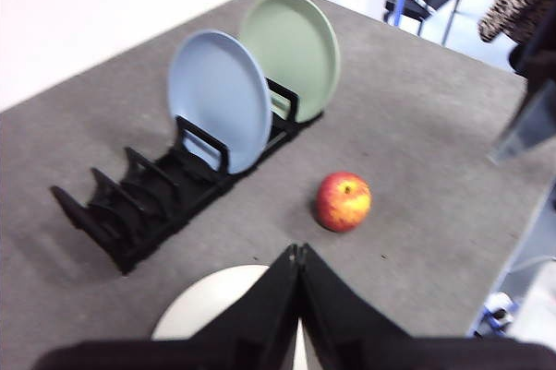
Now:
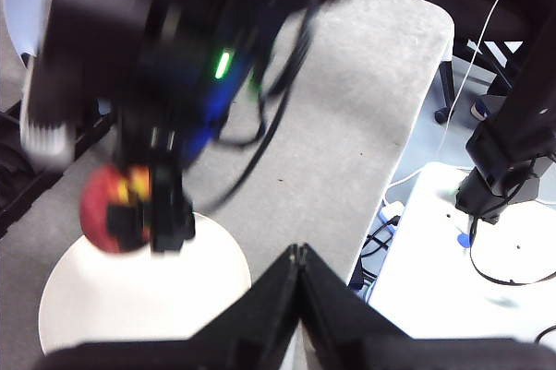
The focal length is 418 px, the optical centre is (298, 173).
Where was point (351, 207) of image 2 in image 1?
[457, 298]
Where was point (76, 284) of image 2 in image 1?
[183, 327]
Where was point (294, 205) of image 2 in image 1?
[395, 285]
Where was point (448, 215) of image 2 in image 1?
out of view
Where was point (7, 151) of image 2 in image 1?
[148, 196]
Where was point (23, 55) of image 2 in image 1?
[175, 116]
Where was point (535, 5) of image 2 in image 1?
out of view
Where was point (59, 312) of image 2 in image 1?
hidden
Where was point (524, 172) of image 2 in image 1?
out of view
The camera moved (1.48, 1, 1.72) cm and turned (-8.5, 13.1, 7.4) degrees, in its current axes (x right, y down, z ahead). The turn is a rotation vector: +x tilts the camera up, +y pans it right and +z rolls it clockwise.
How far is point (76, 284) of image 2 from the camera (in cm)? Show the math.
In image 1: (183, 327)
Lens distortion: small
Without the rotation = (183, 327) rotated by (8.5, -13.1, -7.4) degrees = (98, 290)
Parallax in x = 98 - 76 = 22 px
Pixels from centre = 98 - 298 = -200 px
Depth = (focal length * move right - pixels from centre * move ahead) / parallax = (418 * 1.48 - (-200) * 1.72) / 22 = (618.64 - (-344)) / 22 = 962.64 / 22 = 43.8 cm
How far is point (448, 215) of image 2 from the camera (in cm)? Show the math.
In image 1: out of view, so can't triangulate
Depth ≈ 54.7 cm
